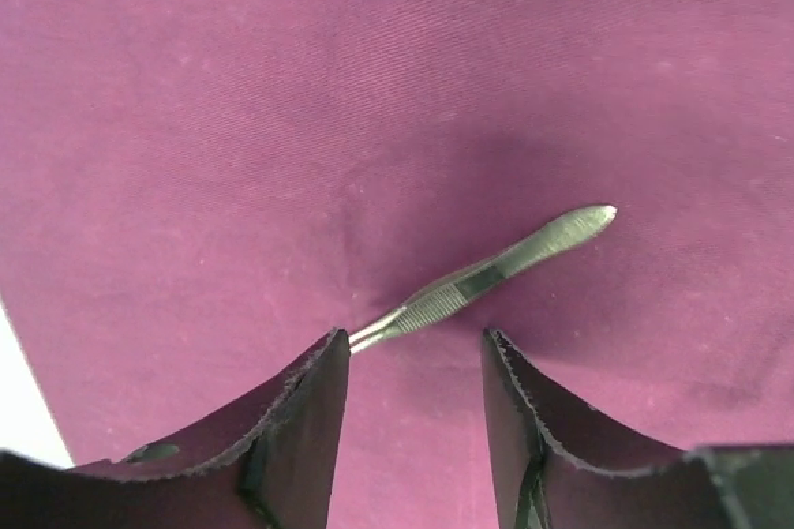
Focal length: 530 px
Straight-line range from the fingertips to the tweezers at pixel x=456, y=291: 2 centimetres.
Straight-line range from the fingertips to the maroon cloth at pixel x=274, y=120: 7 centimetres.
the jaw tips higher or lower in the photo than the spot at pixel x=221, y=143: Lower.
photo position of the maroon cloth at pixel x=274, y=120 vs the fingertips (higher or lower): Higher.
